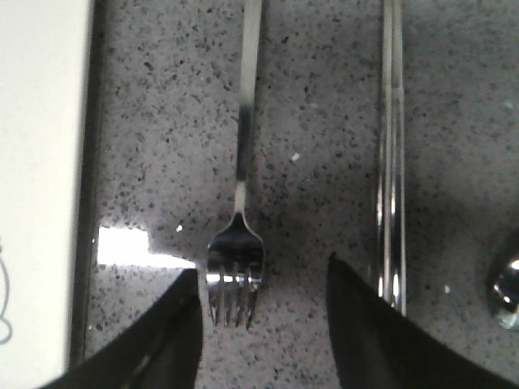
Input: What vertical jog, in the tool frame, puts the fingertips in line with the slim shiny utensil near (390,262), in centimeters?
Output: down 2.7 centimeters
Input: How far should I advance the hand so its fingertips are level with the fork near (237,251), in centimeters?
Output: approx. 5.3 centimeters
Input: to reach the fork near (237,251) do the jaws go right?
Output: nope
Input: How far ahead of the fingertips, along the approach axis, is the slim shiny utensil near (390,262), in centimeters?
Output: approx. 6.3 centimeters
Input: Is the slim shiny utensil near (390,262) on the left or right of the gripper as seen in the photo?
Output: right
